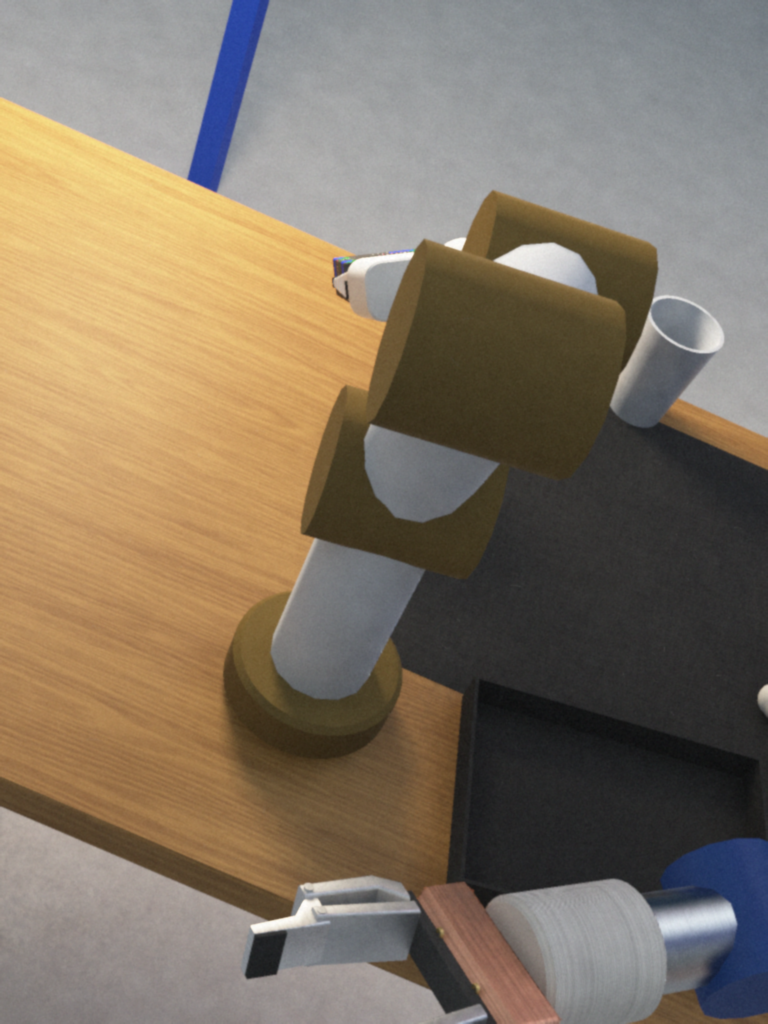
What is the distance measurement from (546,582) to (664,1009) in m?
0.322

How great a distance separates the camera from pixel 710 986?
653mm

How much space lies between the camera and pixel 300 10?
2983 mm

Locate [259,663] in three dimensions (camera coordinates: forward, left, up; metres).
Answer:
(0.856, 0.077, -0.093)

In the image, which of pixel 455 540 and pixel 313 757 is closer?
pixel 455 540

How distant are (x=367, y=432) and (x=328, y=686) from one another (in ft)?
0.645

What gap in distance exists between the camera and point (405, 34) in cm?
305.9

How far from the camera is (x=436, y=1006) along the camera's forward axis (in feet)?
5.148

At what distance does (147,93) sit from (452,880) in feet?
6.855

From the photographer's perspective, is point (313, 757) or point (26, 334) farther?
point (26, 334)

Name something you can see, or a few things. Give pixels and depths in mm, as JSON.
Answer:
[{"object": "tray", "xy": [586, 795], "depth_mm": 908}]

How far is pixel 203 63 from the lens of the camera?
2723mm

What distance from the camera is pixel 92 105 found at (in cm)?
251.3

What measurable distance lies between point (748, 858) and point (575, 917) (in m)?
0.113

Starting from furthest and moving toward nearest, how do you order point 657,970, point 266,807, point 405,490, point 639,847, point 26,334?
point 26,334 > point 639,847 > point 266,807 > point 405,490 > point 657,970

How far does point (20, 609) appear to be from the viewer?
87.0 cm

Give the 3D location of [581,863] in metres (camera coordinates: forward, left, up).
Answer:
(0.872, -0.124, -0.221)

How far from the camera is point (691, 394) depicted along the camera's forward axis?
2.502 meters
